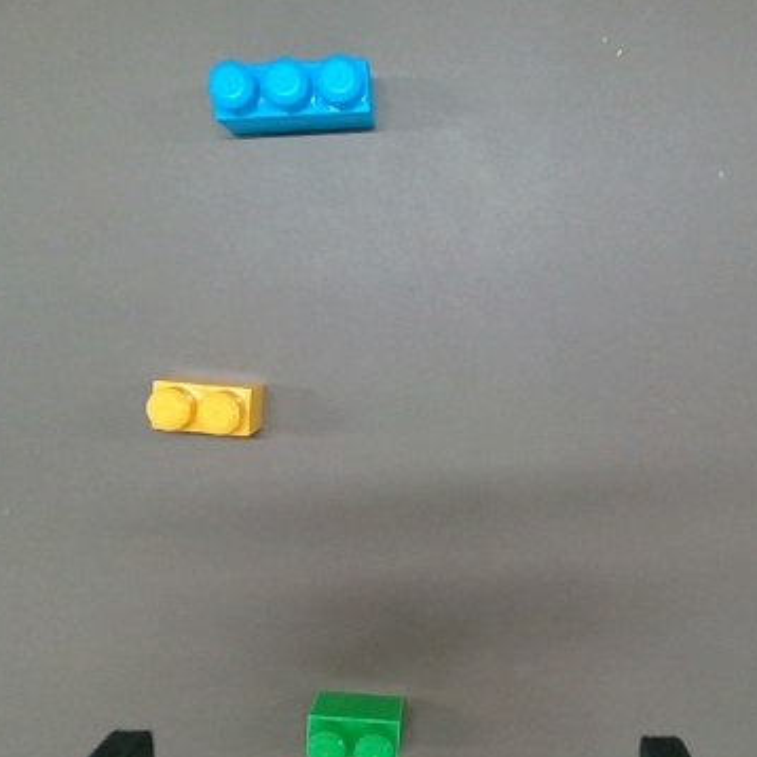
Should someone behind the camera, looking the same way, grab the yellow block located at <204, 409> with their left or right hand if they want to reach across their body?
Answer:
right
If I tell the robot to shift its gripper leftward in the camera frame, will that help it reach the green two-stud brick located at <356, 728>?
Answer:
yes
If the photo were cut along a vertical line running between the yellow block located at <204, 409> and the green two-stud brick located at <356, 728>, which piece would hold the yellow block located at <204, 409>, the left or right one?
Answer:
left
